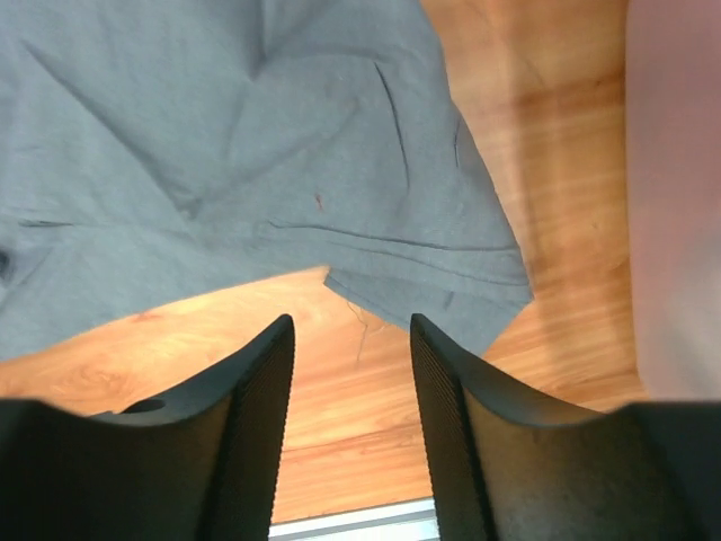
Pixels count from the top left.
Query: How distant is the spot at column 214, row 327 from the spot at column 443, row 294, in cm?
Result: 15.3 centimeters
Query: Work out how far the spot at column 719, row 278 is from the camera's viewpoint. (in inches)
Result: 9.6 inches
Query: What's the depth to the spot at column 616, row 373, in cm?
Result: 28.2 centimeters
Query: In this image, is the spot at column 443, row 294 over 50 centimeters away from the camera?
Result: no
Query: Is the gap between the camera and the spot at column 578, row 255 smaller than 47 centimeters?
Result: yes
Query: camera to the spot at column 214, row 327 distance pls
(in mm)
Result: 294 millimeters
